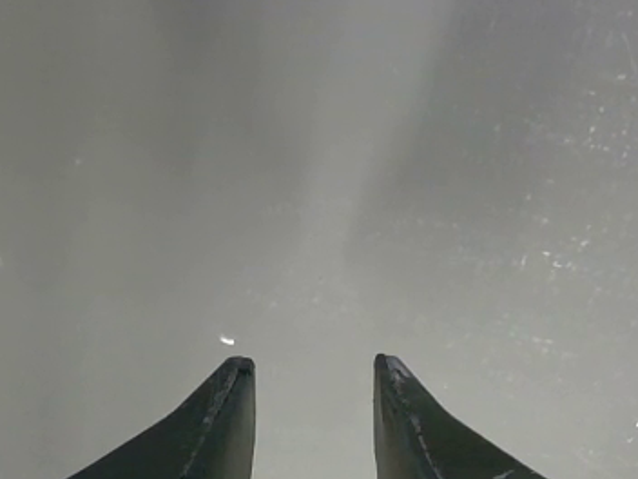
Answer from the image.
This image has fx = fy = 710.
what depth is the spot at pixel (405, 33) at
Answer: Its depth is about 6.6 in.
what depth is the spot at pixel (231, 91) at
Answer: Its depth is about 6.9 in.
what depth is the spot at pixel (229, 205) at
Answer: Its depth is about 7.5 in.
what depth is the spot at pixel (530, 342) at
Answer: Its depth is about 8.1 in.
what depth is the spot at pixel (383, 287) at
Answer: Its depth is about 7.8 in.
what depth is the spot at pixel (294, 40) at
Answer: Its depth is about 6.7 in.
